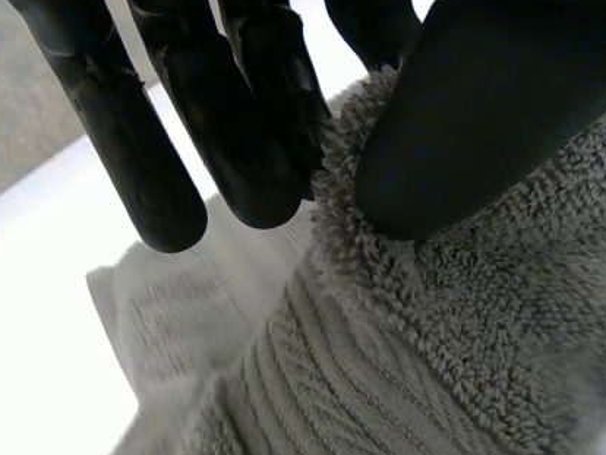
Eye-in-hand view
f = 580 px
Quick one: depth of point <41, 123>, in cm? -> 67.9 cm.
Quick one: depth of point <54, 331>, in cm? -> 36.8 cm.
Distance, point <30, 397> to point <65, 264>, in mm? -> 141 mm.
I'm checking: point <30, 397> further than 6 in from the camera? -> Yep.
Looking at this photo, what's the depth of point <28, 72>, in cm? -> 65.6 cm.
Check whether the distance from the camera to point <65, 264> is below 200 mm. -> Nope.
